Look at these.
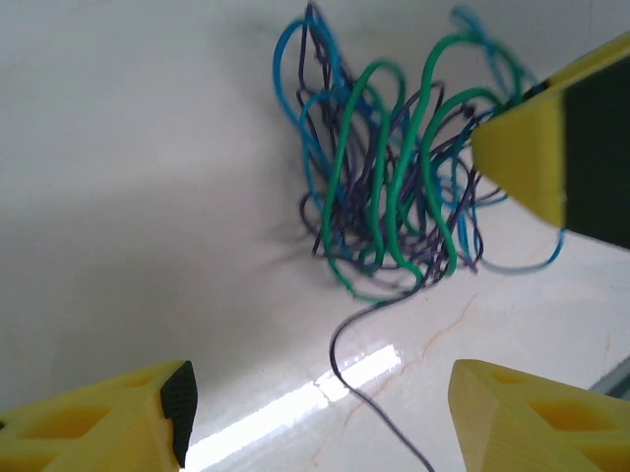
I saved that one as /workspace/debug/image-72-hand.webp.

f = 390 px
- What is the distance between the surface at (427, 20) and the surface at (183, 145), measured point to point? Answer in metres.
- approximately 0.15 m
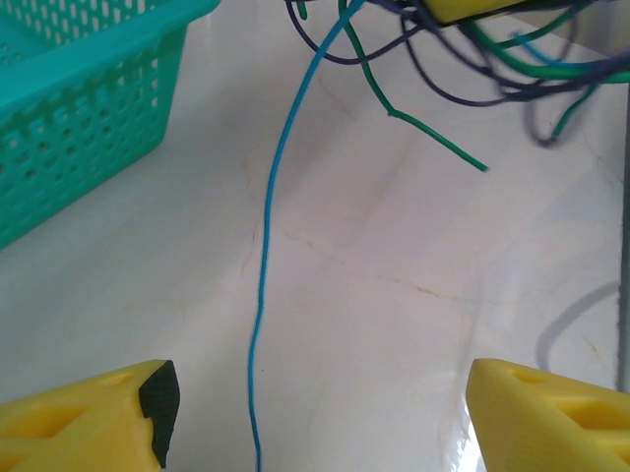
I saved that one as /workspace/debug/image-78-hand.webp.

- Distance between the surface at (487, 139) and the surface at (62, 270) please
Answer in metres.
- approximately 0.32 m
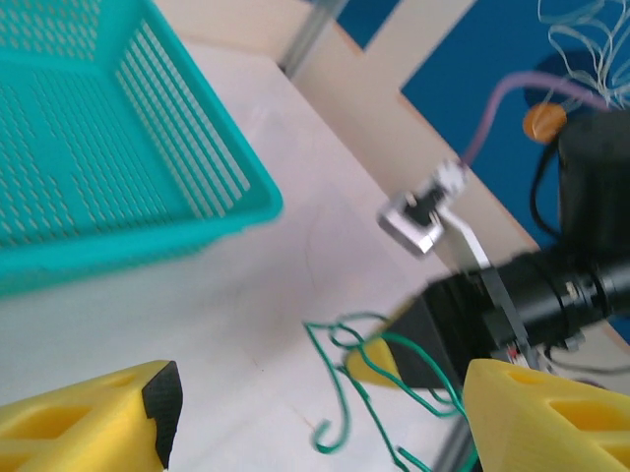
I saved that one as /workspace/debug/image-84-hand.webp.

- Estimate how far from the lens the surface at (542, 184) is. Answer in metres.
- approximately 0.63 m
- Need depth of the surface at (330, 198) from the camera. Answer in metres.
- approximately 0.61 m
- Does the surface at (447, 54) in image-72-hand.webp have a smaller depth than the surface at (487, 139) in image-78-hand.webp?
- yes
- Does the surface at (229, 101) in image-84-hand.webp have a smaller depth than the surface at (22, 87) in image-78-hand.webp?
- no
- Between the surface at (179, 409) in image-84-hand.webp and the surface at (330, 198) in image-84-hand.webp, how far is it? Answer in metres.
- approximately 0.52 m
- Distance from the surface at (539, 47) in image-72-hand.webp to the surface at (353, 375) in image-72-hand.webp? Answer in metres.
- approximately 0.24 m
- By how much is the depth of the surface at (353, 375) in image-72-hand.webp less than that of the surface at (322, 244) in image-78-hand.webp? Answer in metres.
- 0.07 m
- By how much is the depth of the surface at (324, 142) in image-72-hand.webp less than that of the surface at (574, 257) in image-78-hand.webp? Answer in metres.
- 0.09 m
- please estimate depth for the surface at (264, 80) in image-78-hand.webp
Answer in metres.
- approximately 0.32 m
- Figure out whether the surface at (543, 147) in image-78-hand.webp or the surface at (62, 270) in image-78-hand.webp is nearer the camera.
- the surface at (62, 270) in image-78-hand.webp
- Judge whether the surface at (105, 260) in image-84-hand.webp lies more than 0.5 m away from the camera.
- no
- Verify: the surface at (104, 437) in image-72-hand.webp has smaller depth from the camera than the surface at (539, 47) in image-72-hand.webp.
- yes
